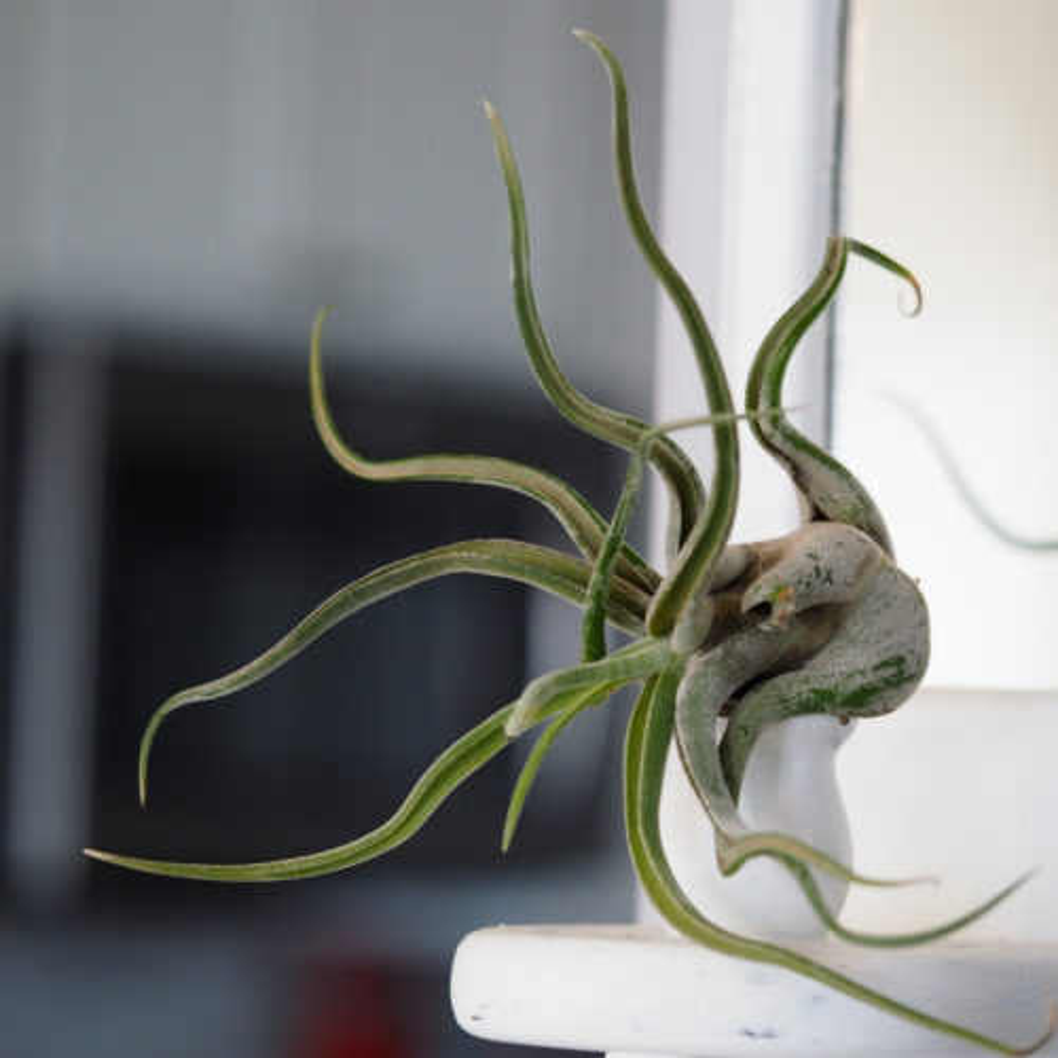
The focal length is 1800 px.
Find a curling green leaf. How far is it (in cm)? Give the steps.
Location: (712, 373)
Endpoints: (597, 39), (712, 576)
Apparent size = sqrt((712 - 597)**2 + (576 - 39)**2) = 549 px
Real size ~ 11.4 cm
Distance from the camera = focal length * real size / apparent size = 1800 * 11.4 / 549 = 37.4 cm
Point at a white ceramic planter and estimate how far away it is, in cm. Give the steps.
Location: (767, 807)
Endpoints: (718, 923), (826, 716)
Apparent size = sqrt((826 - 718)**2 + (923 - 716)**2) = 233 px
Real size ~ 5.5 cm
Distance from the camera = focal length * real size / apparent size = 1800 * 5.5 / 233 = 42.5 cm
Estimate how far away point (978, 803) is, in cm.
54.2
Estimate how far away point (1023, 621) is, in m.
0.533
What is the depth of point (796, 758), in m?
0.422
